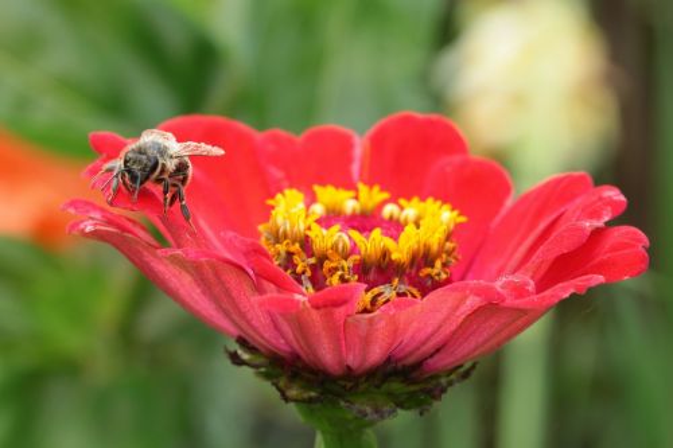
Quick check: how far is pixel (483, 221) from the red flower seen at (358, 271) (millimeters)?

20 millimeters

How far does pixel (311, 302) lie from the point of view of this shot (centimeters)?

16.4 centimeters

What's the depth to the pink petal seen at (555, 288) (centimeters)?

16.8 centimeters

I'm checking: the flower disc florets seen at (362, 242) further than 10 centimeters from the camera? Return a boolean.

true

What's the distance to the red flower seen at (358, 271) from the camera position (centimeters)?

19.1 centimeters

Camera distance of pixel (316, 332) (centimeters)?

16.9 centimeters

